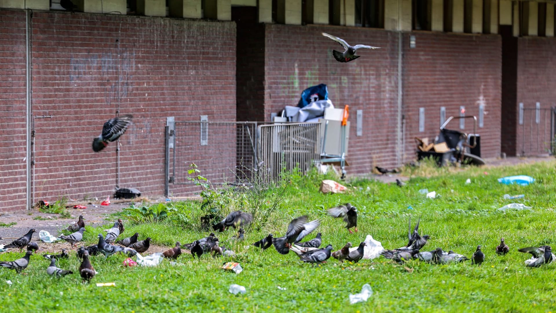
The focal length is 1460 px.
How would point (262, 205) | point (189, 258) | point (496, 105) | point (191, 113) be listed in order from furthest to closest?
1. point (496, 105)
2. point (191, 113)
3. point (262, 205)
4. point (189, 258)

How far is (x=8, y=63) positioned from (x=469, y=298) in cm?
1268

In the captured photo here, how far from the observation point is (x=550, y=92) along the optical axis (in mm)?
51562

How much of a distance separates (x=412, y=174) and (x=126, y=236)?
1853 centimetres

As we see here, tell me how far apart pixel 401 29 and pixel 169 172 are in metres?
11.7

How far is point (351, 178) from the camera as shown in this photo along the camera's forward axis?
33000 millimetres

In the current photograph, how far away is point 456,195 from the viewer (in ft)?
94.1

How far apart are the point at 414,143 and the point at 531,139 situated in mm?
9879

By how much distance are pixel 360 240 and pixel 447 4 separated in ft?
79.4

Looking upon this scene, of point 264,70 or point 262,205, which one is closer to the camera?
point 262,205

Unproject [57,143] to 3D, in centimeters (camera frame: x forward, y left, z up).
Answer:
(2675, 405, 24)

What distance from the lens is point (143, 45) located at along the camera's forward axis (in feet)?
95.8

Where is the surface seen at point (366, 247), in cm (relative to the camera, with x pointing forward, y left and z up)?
(1833, -111, -115)

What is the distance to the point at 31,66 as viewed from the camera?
25750mm

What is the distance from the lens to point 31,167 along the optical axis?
26.1 metres

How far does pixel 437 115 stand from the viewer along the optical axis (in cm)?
4316

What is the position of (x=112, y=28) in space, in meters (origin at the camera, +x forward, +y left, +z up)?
(28.14, 3.21, 2.47)

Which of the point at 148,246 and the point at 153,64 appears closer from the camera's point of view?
the point at 148,246

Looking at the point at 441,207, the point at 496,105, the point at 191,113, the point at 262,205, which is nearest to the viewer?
the point at 262,205

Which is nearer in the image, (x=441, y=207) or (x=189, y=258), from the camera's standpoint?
(x=189, y=258)

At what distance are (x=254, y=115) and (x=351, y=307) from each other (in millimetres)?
20950

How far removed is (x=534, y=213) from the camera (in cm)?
2373

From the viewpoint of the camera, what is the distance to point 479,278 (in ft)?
52.7
